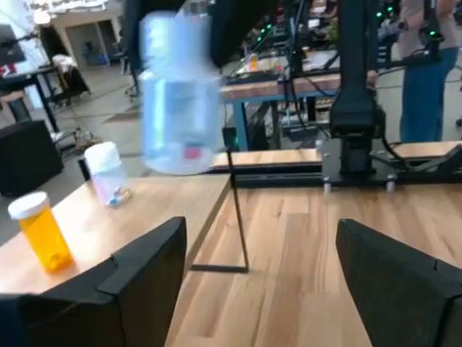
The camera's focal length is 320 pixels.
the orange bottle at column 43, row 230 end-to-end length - 7 centimeters
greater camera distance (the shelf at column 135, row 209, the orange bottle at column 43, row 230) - the shelf
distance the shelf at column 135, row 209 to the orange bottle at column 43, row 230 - 10 centimeters
